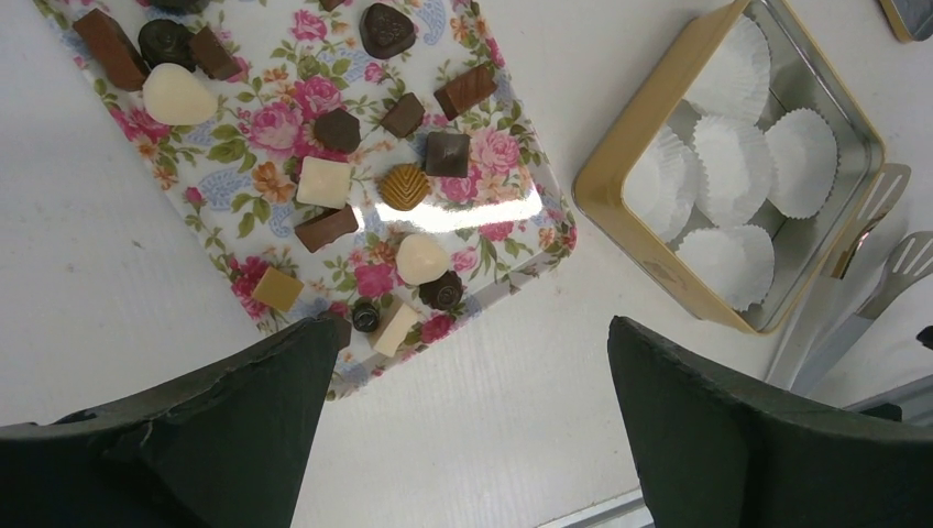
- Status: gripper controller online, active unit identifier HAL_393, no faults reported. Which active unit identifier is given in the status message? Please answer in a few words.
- The identifier is HAL_393.
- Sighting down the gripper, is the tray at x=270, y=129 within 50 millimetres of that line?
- no
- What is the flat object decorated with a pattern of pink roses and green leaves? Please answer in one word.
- Tray
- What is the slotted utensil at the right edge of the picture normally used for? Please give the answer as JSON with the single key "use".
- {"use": "lifting and turning food"}
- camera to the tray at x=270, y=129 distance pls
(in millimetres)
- 282 millimetres
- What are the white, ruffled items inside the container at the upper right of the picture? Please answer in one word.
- Liners
